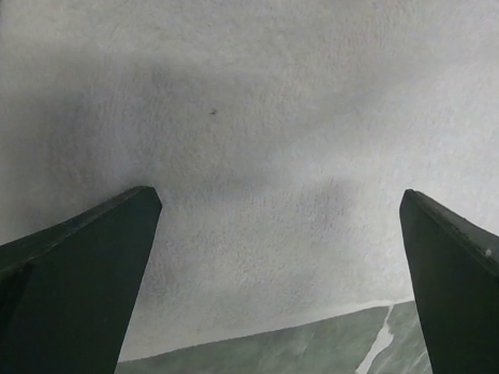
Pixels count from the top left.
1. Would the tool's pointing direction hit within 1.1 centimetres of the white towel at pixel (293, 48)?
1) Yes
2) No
2
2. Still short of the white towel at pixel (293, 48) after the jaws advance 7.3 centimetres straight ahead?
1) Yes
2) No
2
